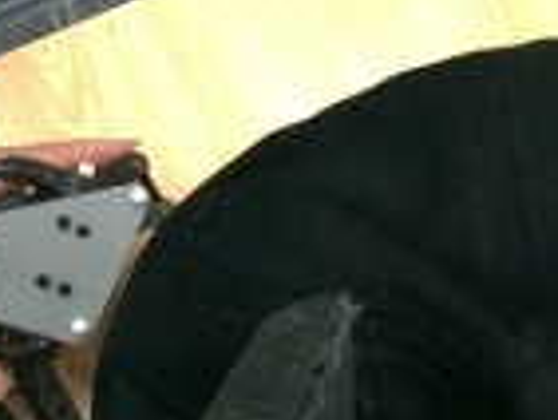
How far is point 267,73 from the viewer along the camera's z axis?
0.477 m

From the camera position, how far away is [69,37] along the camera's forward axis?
51.1cm

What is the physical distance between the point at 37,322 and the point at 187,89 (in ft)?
0.710

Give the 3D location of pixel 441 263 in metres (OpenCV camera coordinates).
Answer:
(0.026, 0.008, 0.136)

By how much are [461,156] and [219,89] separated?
0.342 m

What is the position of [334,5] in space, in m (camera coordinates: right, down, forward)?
(0.033, -0.111, 0.491)

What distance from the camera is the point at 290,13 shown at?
49.3 centimetres

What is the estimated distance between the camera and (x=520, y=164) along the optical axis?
14.2 cm

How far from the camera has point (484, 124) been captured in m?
0.149

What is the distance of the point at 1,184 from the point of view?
1.083 ft

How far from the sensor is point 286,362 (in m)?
0.087

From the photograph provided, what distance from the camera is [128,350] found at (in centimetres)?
17.8

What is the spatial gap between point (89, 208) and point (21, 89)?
216 mm

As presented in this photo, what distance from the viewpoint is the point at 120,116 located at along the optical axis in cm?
48.2

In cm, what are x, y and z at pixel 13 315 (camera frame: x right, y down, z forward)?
(-8.0, 3.4, 28.9)
